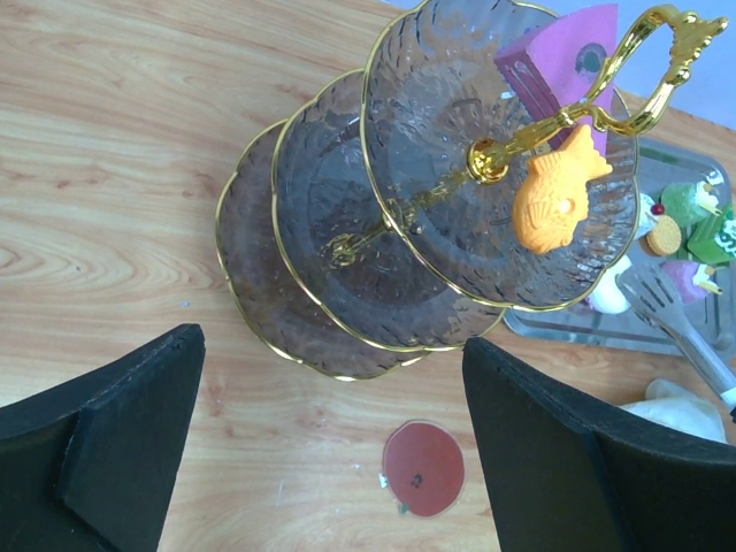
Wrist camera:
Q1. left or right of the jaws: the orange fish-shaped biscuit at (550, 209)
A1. Right.

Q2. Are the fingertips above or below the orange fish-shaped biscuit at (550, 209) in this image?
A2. Below.

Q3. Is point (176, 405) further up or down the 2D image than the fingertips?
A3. Down.

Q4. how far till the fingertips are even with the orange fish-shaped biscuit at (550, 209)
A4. 9.8 centimetres.

